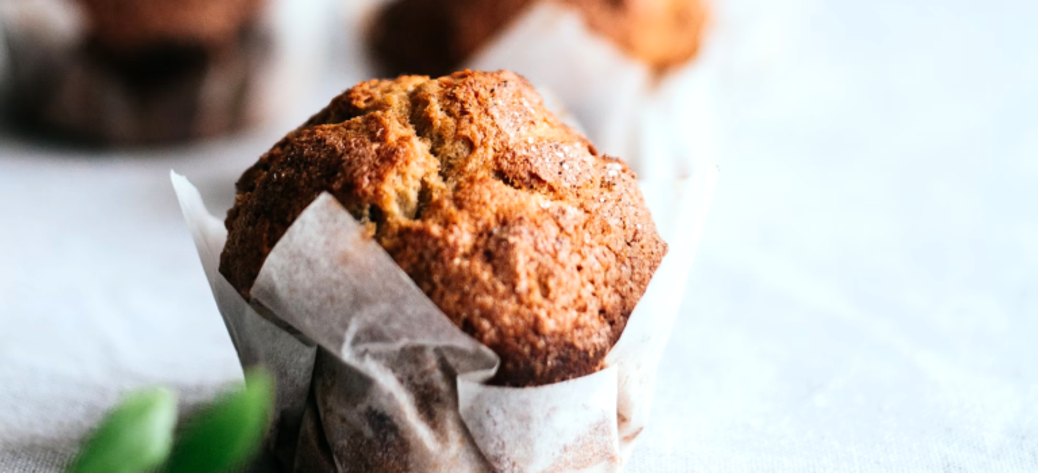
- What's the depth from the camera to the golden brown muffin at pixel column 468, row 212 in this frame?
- about 25.5 cm
